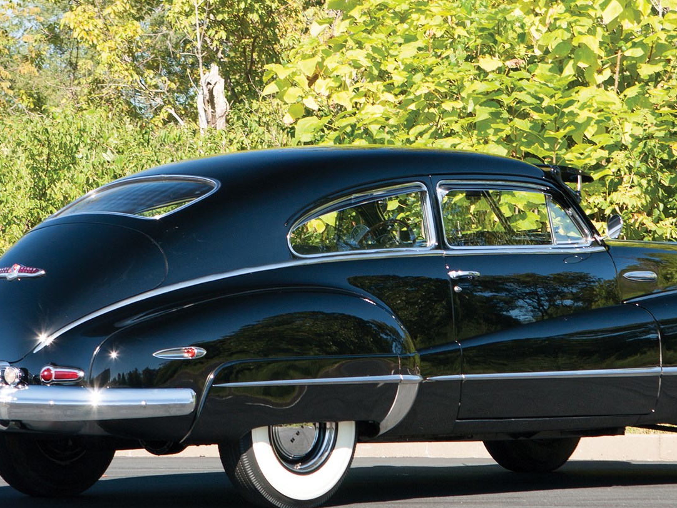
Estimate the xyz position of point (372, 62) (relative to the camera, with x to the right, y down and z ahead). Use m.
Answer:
(0.29, -1.64, 12.70)

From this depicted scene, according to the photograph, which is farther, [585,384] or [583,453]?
[583,453]

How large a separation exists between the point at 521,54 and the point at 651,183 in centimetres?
168

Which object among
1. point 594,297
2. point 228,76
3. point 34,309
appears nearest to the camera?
point 34,309

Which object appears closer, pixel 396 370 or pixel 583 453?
pixel 396 370

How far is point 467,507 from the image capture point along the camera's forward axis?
736cm

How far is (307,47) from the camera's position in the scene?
511 inches

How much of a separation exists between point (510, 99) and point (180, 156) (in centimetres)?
401

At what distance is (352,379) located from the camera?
6930 millimetres

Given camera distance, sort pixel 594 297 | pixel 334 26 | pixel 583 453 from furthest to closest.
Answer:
pixel 334 26
pixel 583 453
pixel 594 297

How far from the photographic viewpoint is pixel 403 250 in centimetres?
746

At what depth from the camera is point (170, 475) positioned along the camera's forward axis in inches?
379

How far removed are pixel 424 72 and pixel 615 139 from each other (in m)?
1.73

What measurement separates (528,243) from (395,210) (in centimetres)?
84

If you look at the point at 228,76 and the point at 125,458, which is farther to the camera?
the point at 228,76

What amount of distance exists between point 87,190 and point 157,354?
755 centimetres

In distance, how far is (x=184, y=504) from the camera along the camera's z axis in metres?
7.59

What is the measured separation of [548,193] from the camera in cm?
836

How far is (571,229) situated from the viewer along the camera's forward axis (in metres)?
8.23

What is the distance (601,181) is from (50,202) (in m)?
5.05

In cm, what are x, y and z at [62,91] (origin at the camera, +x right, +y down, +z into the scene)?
(-1045, -617, 5652)

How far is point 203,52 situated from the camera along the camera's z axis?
4126cm

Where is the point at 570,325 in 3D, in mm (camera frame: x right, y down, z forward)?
(1215, 374, 7801)
